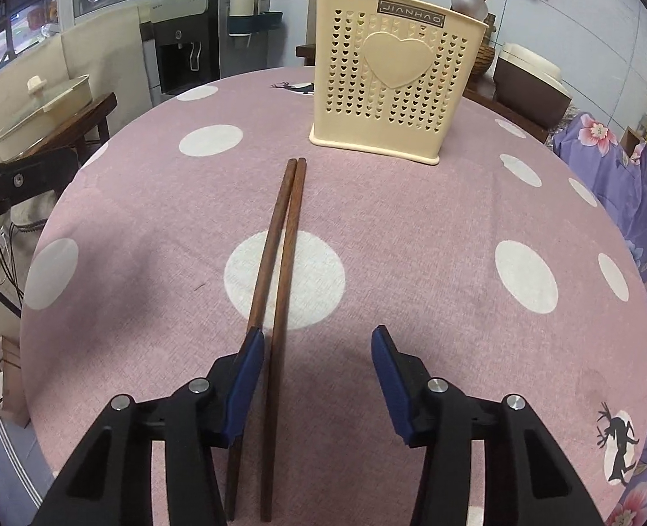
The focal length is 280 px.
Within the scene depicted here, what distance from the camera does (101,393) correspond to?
99 mm

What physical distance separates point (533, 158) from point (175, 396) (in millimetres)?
503

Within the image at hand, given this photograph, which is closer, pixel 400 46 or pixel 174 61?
pixel 400 46

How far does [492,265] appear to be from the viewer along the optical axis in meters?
0.176

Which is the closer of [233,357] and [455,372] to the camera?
[233,357]

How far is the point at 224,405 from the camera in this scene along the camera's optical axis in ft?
0.231

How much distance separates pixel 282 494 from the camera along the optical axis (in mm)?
87

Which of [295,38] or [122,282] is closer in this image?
[122,282]

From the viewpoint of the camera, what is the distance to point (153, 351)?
0.120 metres

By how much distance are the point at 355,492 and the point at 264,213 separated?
176 millimetres

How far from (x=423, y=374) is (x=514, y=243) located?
17.9cm

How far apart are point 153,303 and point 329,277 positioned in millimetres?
105

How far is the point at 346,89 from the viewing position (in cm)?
20.4

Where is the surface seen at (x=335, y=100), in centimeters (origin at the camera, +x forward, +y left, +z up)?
(21.3, -1.1, 14.3)

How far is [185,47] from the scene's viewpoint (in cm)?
61.6

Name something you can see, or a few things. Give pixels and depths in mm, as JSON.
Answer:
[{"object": "cream utensil holder", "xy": [396, 89], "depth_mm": 195}, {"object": "pink polka-dot cloth", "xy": [407, 251], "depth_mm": 176}]

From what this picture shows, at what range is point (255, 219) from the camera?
0.183 meters

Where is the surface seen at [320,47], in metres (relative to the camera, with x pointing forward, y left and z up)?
(0.173, 0.001, 0.173)
